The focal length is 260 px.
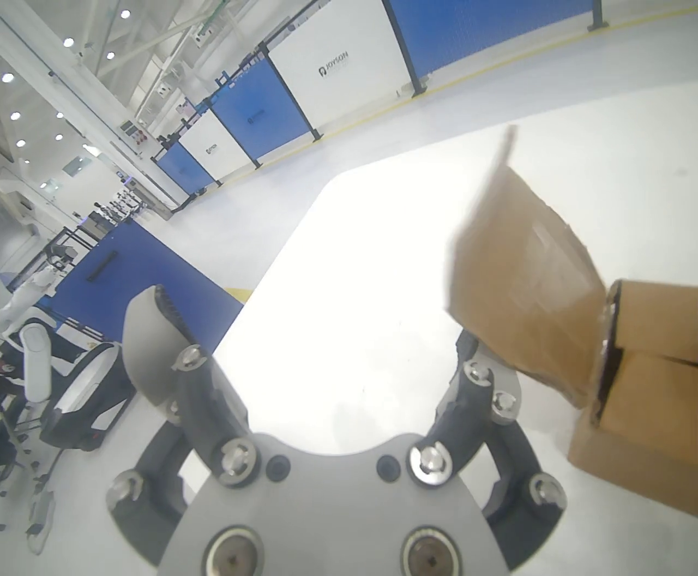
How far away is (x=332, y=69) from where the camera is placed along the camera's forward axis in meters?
2.879

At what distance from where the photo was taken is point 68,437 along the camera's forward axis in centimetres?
146.9

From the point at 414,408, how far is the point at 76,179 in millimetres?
7135

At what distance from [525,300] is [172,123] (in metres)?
6.544

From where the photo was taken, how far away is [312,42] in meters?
2.676

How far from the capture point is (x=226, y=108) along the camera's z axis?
3.703 meters

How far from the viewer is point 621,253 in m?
0.196

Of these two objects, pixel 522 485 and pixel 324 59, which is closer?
pixel 522 485

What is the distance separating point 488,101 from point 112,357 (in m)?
3.221

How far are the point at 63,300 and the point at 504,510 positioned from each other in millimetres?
1268

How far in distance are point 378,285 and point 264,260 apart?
6.129 feet

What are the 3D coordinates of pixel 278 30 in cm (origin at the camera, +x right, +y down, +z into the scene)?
(-68.2, -288.5, 275.6)

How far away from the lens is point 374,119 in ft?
9.825

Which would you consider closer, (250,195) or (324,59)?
(324,59)

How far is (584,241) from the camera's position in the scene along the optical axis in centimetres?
21.9

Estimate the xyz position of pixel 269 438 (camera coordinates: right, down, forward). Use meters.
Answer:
(-0.017, 0.038, 0.065)

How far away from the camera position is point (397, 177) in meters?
0.454

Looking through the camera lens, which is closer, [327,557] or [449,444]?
[327,557]

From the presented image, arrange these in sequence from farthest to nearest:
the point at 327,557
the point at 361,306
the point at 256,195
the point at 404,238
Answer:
the point at 256,195 → the point at 404,238 → the point at 361,306 → the point at 327,557

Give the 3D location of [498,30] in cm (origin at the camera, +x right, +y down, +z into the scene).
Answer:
(141.4, -227.2, 209.6)

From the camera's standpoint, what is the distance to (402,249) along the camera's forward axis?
0.334 metres

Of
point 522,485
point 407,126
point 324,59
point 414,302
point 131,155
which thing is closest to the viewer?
point 522,485

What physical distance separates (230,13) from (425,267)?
5.097 m
